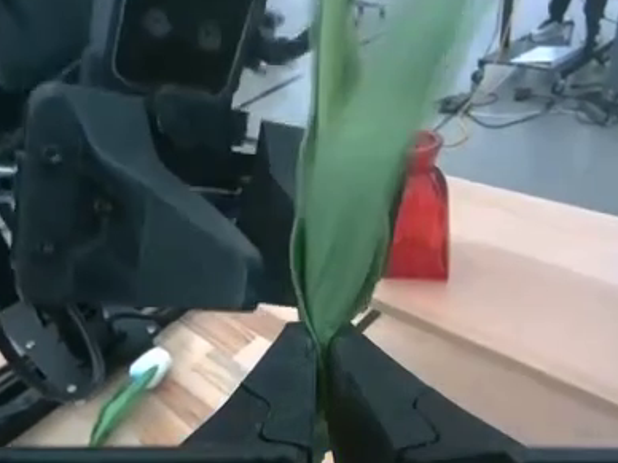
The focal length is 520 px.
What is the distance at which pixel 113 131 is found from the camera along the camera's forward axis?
0.132 meters

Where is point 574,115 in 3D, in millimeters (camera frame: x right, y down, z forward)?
(1417, -622, 2911)

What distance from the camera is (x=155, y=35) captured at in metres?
0.172

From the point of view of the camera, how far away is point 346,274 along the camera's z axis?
0.104 meters

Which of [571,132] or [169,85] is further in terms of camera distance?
[571,132]

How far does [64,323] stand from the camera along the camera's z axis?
0.545m

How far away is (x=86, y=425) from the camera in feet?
1.684

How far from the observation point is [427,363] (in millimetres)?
538

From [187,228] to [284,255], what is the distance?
3.7 centimetres

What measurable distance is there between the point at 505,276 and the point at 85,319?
1.398ft

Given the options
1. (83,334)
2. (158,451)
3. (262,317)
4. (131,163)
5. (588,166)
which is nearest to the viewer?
(158,451)

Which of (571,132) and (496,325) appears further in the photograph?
(571,132)

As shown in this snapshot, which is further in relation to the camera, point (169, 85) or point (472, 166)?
point (472, 166)

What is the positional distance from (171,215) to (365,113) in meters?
0.046

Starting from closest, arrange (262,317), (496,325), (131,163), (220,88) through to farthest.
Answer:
(131,163) < (220,88) < (496,325) < (262,317)

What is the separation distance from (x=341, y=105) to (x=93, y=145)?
0.064m

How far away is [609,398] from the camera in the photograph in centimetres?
31.5

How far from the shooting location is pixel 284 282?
136 millimetres

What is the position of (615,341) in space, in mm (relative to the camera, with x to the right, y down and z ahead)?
(200, 72, 350)

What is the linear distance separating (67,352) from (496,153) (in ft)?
8.179

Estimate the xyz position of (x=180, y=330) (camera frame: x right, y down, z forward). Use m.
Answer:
(-0.158, 0.121, 0.621)

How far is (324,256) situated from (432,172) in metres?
0.307

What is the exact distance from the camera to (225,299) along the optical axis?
103 millimetres
